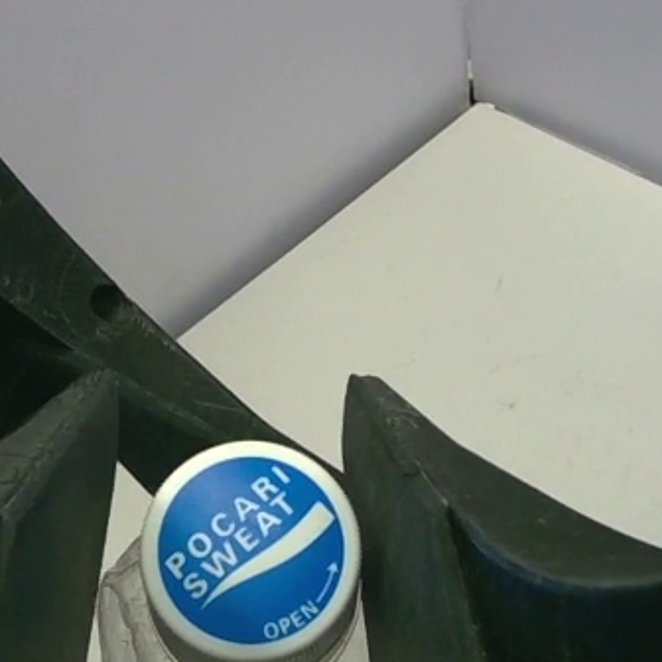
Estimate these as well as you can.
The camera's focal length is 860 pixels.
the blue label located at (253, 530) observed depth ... 11.4 centimeters.
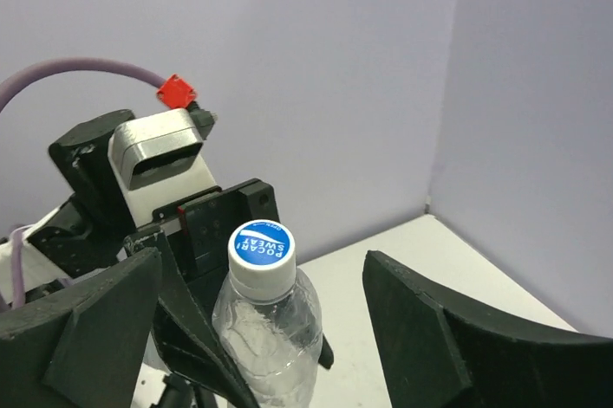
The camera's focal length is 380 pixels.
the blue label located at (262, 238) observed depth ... 16.8 centimeters.
